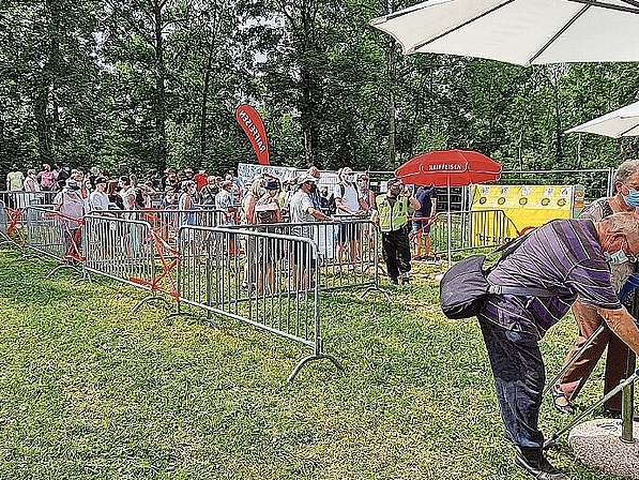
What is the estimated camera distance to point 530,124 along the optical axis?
138 ft

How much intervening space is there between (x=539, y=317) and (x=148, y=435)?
2970mm

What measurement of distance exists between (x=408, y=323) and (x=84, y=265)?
588 centimetres

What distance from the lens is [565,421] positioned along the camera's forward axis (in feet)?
15.6

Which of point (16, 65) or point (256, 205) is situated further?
point (16, 65)

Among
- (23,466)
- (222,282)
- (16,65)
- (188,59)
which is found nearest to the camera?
(23,466)

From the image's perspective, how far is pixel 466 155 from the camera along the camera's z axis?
1395cm

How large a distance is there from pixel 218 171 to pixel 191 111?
4.63 metres

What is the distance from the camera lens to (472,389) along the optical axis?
549 centimetres

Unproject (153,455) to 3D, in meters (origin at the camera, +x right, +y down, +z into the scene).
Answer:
(-1.18, 1.53, 4.23)

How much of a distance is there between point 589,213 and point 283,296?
4.04 metres

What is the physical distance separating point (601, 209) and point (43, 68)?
1309 inches

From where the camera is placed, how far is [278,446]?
4380 mm

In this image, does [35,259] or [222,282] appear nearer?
[222,282]

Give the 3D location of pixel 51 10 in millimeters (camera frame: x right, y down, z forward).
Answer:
(-14063, -12065, 31228)

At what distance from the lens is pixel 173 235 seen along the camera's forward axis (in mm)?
12543

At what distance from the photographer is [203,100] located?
126 feet

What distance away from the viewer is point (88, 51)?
3416cm

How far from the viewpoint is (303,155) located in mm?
39521

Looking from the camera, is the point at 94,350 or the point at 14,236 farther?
the point at 14,236

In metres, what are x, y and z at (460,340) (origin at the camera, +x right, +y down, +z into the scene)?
(1.66, 1.17, 7.02)

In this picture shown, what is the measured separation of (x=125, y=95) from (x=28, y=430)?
112 ft

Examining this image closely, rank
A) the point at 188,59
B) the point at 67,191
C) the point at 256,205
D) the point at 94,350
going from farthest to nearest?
1. the point at 188,59
2. the point at 67,191
3. the point at 256,205
4. the point at 94,350
